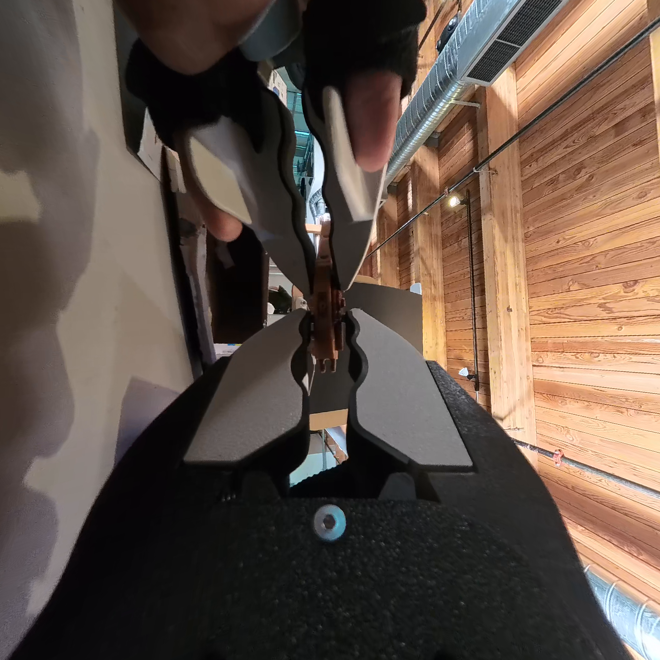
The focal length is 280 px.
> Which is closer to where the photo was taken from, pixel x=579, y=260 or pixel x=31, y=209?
Pixel x=31, y=209.
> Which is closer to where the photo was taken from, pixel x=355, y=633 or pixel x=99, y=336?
Pixel x=355, y=633.
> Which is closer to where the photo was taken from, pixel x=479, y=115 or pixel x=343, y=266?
Pixel x=343, y=266.
